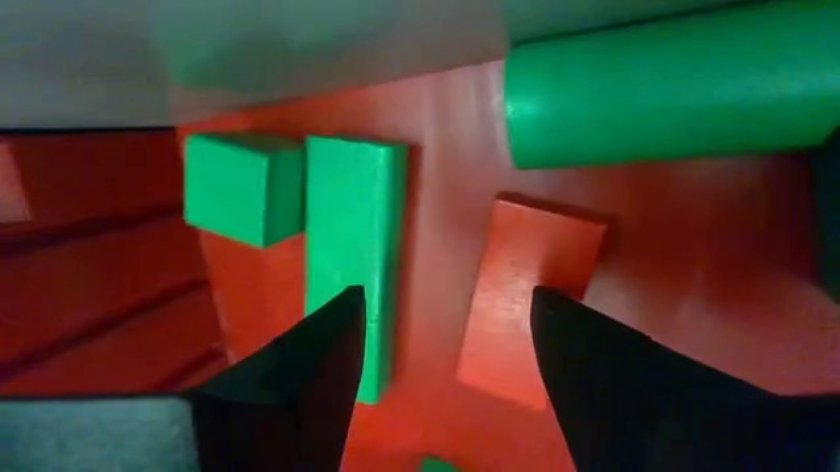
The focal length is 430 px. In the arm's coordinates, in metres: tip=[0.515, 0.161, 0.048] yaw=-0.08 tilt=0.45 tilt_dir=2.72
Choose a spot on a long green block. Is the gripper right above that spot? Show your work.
Long green block: at (357, 168)
Spot straight below the gripper: (487, 279)
Offset right in the image ~ -0.039 m
Offset up in the image ~ 0.034 m
Image right, in the arm's axes = (cos(yaw), sin(yaw)) = (cos(-0.08), sin(-0.08)) = (0.997, -0.080)
Image up, in the arm's axes = (-sin(yaw), cos(yaw)) = (0.080, 0.997)
Move = offset right * image right + offset up * image up = -0.039 * (0.997, -0.080) + 0.034 * (0.080, 0.997) = (-0.036, 0.037) m
Target = tip + move = (0.515, 0.161) + (-0.036, 0.037) = (0.479, 0.198) m
Distance to move = sqrt((-0.036)**2 + 0.037**2) = 0.052 m
Lined up (within 0.02 m)? 0.052 >= 0.02, so no
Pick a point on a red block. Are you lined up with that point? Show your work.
Red block: at (544, 243)
Spot straight below the gripper: (487, 279)
Offset right in the image ~ 0.016 m
Offset up in the image ~ 0.013 m
Image right, in the arm's axes = (cos(yaw), sin(yaw)) = (cos(-0.08), sin(-0.08)) = (0.997, -0.080)
Image up, in the arm's axes = (-sin(yaw), cos(yaw)) = (0.080, 0.997)
Move = offset right * image right + offset up * image up = 0.016 * (0.997, -0.080) + 0.013 * (0.080, 0.997) = (0.017, 0.012) m
Target = tip + move = (0.515, 0.161) + (0.017, 0.012) = (0.532, 0.173) m
Distance to move = sqrt(0.017**2 + 0.012**2) = 0.021 m
Lined up (within 0.02 m)? 0.021 >= 0.02, so no
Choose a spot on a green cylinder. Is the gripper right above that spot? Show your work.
Green cylinder: at (710, 84)
Spot straight below the gripper: (487, 279)
Offset right in the image ~ 0.049 m
Offset up in the image ~ 0.053 m
Image right, in the arm's axes = (cos(yaw), sin(yaw)) = (cos(-0.08), sin(-0.08)) = (0.997, -0.080)
Image up, in the arm's axes = (-sin(yaw), cos(yaw)) = (0.080, 0.997)
Move = offset right * image right + offset up * image up = 0.049 * (0.997, -0.080) + 0.053 * (0.080, 0.997) = (0.053, 0.049) m
Target = tip + move = (0.515, 0.161) + (0.053, 0.049) = (0.568, 0.210) m
Distance to move = sqrt(0.053**2 + 0.049**2) = 0.072 m
Lined up (within 0.02 m)? 0.072 >= 0.02, so no
